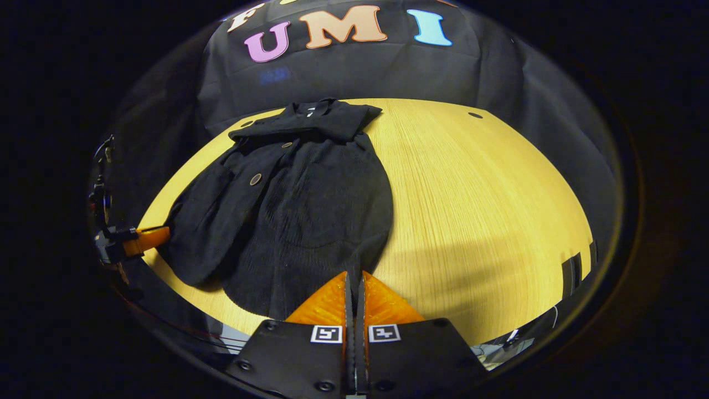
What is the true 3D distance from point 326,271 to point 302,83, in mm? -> 942
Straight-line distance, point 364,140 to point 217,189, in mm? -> 243
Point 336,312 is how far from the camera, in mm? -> 91
